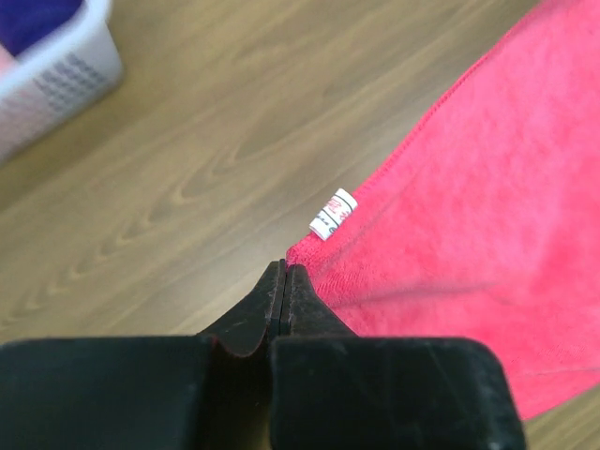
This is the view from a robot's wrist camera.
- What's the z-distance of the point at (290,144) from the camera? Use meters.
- 0.320 meters
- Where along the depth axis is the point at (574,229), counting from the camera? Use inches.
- 9.7 inches
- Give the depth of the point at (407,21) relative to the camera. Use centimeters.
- 32.6 centimeters
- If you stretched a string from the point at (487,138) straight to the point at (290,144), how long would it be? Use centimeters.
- 15.4 centimeters
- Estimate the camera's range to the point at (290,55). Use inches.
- 12.9 inches
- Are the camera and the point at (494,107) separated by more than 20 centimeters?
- yes
